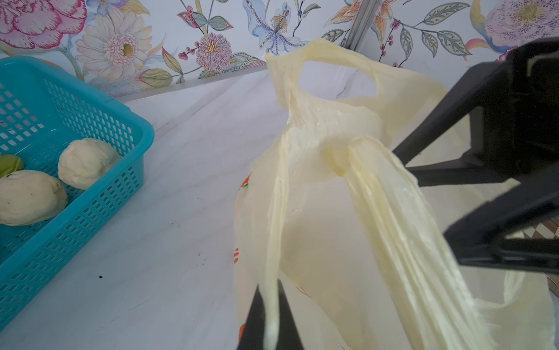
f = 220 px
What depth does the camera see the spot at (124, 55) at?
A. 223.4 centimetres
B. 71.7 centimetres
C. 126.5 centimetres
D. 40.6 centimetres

D

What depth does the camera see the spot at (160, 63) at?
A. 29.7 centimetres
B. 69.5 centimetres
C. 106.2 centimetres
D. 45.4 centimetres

D

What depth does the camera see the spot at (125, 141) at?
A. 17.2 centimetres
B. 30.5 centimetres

B

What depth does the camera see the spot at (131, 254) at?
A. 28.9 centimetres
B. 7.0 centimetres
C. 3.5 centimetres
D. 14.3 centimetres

A

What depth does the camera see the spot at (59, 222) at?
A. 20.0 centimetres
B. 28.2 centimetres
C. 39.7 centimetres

A

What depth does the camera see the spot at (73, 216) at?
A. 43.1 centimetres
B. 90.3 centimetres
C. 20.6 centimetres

C

